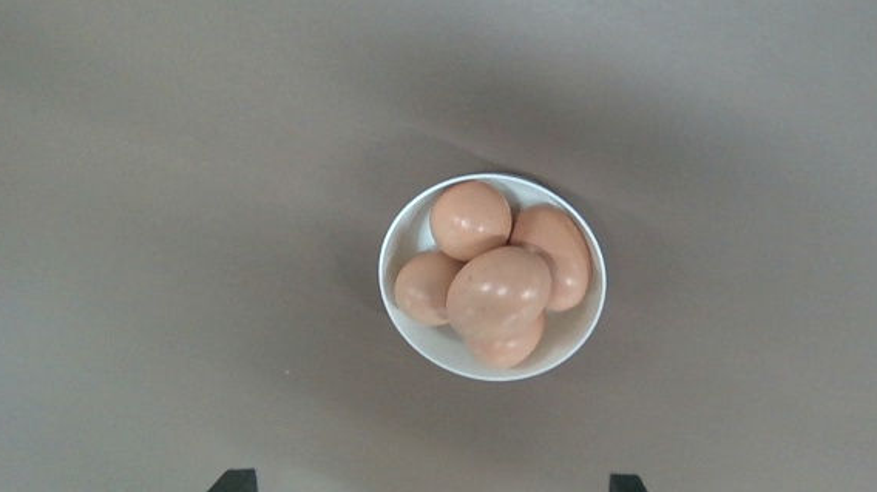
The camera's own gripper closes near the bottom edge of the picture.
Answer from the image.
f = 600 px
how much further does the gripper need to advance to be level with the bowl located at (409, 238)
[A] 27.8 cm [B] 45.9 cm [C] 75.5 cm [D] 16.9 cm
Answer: D
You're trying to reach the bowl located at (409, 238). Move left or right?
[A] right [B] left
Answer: B
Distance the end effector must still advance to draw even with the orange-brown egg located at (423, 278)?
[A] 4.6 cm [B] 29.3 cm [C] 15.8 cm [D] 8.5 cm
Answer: C
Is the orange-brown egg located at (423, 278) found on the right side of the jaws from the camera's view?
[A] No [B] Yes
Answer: A
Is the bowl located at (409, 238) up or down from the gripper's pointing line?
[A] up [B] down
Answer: A
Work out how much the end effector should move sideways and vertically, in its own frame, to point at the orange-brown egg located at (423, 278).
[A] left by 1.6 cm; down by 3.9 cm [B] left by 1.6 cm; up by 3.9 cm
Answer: B
